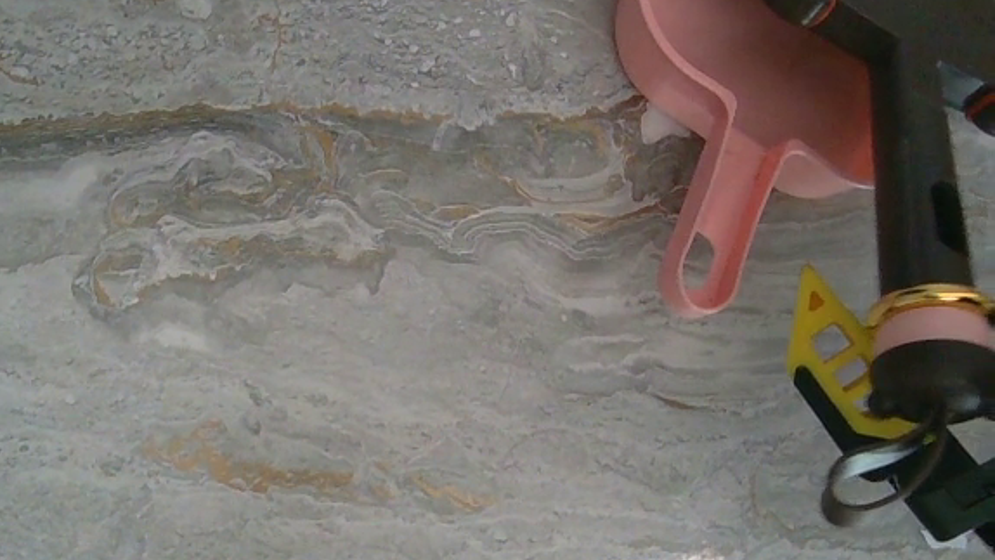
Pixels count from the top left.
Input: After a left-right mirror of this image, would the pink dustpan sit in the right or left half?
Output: Left
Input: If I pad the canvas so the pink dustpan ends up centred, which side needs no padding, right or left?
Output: Left
